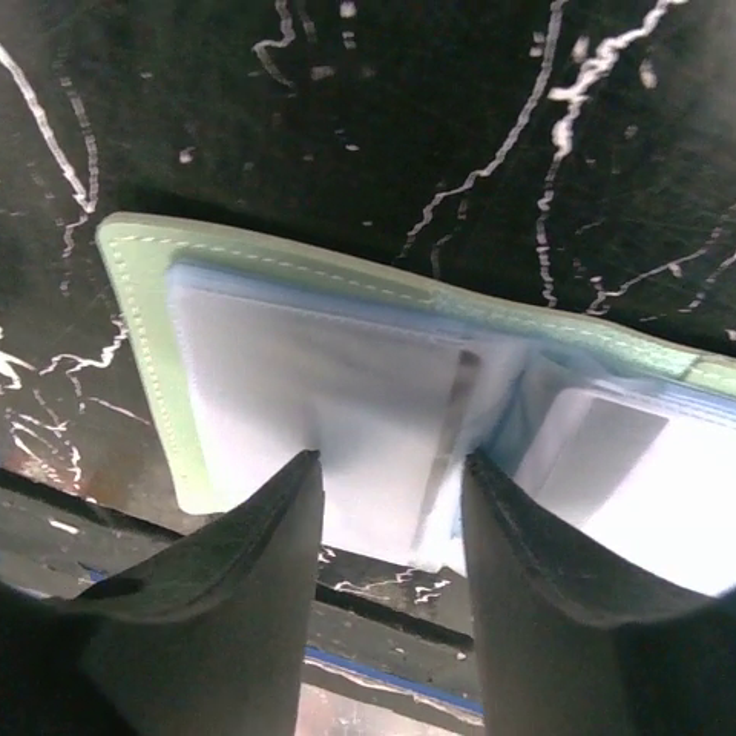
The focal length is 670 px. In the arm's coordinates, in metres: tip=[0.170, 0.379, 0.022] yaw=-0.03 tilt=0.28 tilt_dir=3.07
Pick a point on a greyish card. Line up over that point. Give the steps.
Greyish card: pixel (606, 437)
Spot straight below the gripper: (389, 460)
Offset right in the picture: about 0.042 m
Offset up in the picture: about 0.026 m
Picture right, in the arm's axes = (cos(yaw), sin(yaw)) = (cos(-0.03), sin(-0.03)) = (1.000, -0.030)
Picture up, in the arm's axes = (-sin(yaw), cos(yaw)) = (0.030, 1.000)
Move = offset right * picture right + offset up * picture up = 0.042 * (1.000, -0.030) + 0.026 * (0.030, 1.000) = (0.043, 0.025) m
Target = tip + move = (0.170, 0.379) + (0.043, 0.025) = (0.213, 0.404) m
Length of the move = sqrt(0.043^2 + 0.025^2) = 0.050 m
Lined up to begin with (within 0.02 m)? 0.050 >= 0.02, so no
